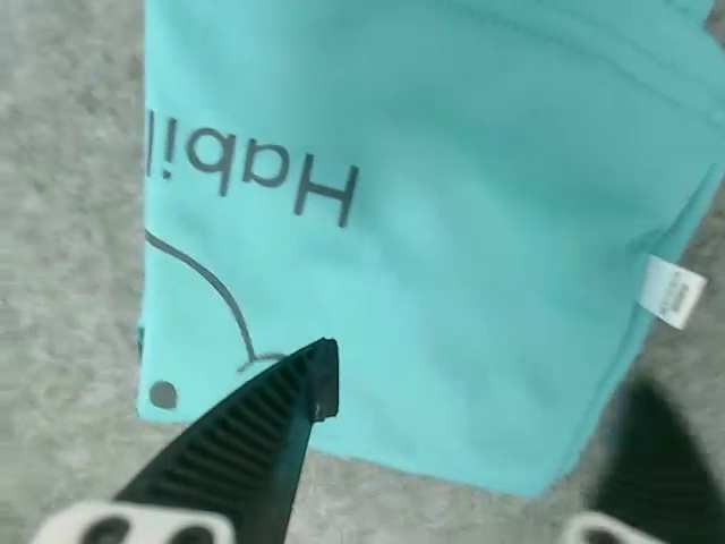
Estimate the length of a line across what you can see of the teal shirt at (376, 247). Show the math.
Physical size ≈ 18.0 cm
Edge pixels: (145, 247), (684, 247)
Size in pixels = 684 - 145 = 539 px
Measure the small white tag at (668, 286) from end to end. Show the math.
Physical size ≈ 1.8 cm
Edge pixels: (655, 315), (679, 266)
Size in pixels = sqrt((679 - 655)^2 + (315 - 266)^2) = 55 px
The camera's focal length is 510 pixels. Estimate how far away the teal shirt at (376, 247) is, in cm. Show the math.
Depth = focal length * physical size / size in pixels = 510 * 18.0 / 539 = 17.0 cm
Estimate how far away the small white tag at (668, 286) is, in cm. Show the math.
Depth = focal length * physical size / size in pixels = 510 * 1.8 / 55 = 16.7 cm
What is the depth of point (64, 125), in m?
0.17
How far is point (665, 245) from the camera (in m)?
0.16
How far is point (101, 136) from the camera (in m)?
0.17
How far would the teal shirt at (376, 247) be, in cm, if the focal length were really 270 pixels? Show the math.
Depth = focal length * physical size / size in pixels = 270 * 18.0 / 539 = 9.0 cm
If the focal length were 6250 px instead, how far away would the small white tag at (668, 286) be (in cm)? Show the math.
Depth = focal length * physical size / size in pixels = 6250 * 1.8 / 55 = 204.5 cm
